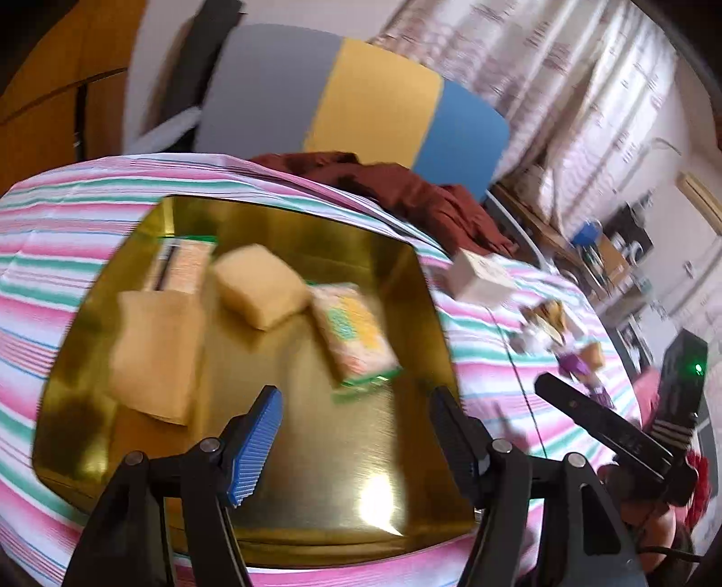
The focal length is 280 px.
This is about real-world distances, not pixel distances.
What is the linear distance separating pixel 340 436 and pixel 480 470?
0.469 feet

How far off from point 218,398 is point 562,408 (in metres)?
0.24

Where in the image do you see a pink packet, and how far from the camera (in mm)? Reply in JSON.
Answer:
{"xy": [183, 267], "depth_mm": 208}

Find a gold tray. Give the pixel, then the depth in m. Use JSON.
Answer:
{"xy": [361, 488], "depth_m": 0.172}

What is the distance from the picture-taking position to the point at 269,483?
0.15 meters

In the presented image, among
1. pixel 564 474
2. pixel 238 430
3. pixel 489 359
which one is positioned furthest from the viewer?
pixel 489 359

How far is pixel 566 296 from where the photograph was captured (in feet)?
2.04

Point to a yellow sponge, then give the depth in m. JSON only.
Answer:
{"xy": [260, 285], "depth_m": 0.208}

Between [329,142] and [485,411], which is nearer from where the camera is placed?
[485,411]

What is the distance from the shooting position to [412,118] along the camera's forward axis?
0.76m

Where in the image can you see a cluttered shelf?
[600,235]

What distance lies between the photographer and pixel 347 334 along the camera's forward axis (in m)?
0.22

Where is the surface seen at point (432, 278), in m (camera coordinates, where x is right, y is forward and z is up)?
(0.105, 0.366, 0.050)

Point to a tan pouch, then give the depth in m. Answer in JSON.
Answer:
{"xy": [156, 352], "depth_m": 0.132}

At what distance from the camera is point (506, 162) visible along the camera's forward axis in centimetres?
104.4

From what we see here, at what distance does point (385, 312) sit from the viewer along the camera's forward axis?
291 millimetres

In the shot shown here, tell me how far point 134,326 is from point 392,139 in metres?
0.94

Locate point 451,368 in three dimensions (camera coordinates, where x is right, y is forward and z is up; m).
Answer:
(0.073, 0.199, -0.040)

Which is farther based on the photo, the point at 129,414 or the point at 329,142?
the point at 329,142

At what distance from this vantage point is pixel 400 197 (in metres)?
0.43

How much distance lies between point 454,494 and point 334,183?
47.8 centimetres

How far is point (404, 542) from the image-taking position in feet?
0.47

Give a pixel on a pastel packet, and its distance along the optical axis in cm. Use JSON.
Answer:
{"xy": [354, 334], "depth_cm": 22.6}
